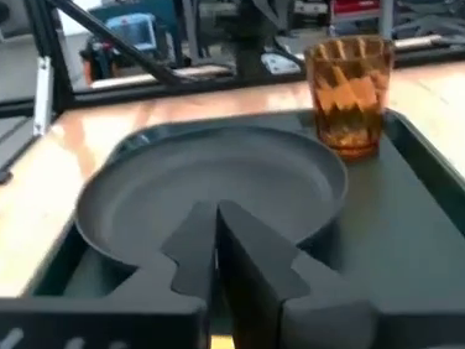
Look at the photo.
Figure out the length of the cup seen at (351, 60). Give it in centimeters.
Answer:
14 cm
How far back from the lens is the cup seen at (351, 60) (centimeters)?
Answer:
38 cm
